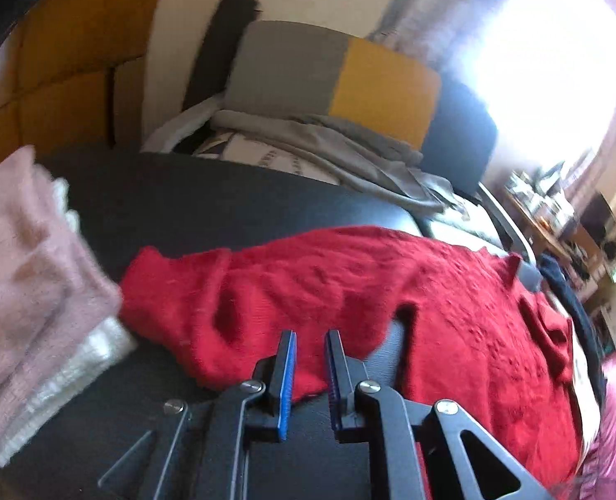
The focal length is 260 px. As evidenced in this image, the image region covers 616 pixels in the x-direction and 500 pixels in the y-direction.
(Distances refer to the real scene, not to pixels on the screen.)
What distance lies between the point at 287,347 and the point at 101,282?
0.123 metres

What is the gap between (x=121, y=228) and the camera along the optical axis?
0.241 metres

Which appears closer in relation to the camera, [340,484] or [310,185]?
[340,484]

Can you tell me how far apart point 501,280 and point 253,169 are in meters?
0.481

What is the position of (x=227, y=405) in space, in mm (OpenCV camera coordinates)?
(-25, 47, 65)

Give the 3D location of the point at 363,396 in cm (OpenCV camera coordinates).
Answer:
(1.8, 4.7, 7.1)

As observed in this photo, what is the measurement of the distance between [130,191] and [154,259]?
6.37 inches

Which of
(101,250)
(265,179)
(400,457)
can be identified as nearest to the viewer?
(400,457)

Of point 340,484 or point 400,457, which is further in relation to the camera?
point 340,484

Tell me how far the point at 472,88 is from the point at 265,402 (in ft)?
3.988

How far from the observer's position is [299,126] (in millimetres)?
701

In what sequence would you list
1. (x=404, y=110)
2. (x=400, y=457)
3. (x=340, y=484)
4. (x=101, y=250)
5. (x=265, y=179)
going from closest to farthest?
(x=400, y=457), (x=340, y=484), (x=101, y=250), (x=265, y=179), (x=404, y=110)

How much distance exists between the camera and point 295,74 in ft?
2.393

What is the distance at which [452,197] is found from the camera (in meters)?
0.791

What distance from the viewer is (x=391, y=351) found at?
0.224 m

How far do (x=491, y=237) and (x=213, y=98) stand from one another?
1.141m

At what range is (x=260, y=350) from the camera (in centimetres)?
17.8

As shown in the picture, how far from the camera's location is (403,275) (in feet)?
0.871

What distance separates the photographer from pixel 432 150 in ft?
2.838

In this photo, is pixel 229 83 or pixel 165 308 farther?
pixel 229 83

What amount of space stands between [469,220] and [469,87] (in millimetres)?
582

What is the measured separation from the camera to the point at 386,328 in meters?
0.218

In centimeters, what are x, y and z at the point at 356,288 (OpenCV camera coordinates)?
(4.9, 3.8, 25.2)
